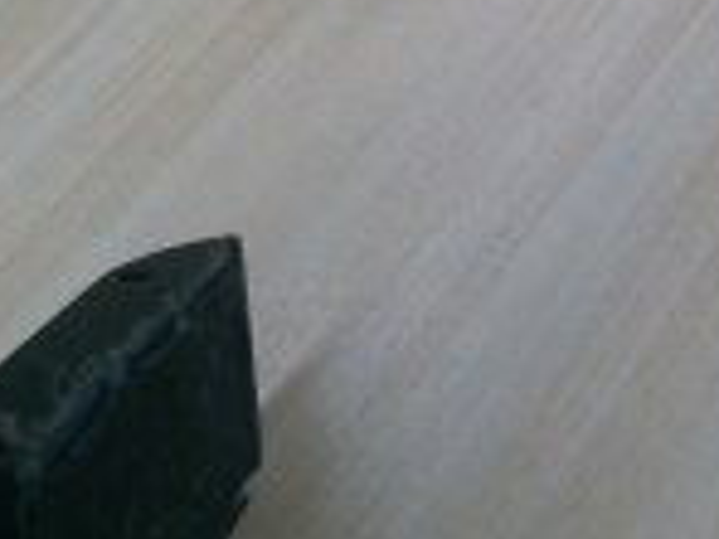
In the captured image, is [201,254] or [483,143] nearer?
[201,254]

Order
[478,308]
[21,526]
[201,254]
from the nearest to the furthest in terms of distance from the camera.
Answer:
[21,526], [201,254], [478,308]

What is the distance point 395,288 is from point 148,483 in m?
0.041

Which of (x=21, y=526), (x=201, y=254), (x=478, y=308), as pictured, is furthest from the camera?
(x=478, y=308)

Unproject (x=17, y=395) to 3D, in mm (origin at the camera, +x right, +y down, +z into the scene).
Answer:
(-20, 8, 70)

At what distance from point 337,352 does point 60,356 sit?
0.040 metres

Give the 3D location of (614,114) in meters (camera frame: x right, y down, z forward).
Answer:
(0.029, -0.018, 0.116)

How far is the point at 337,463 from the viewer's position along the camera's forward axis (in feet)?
0.343

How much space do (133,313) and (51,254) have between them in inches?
1.78

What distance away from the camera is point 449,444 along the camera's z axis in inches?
4.06

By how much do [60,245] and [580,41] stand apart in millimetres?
62

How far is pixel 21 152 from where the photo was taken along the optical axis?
0.420ft

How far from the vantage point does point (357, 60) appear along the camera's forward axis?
0.413 feet

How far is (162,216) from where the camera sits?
0.397 feet

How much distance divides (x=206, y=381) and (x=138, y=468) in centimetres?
1.1

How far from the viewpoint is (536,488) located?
0.326ft

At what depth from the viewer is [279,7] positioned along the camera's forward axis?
132 mm

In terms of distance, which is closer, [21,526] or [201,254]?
[21,526]

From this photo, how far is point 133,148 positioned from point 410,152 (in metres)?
0.031

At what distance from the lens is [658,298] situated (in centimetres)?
10.6

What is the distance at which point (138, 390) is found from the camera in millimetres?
75

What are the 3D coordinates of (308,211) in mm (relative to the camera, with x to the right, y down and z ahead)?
(-5, -6, 118)

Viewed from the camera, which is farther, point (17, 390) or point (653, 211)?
point (653, 211)
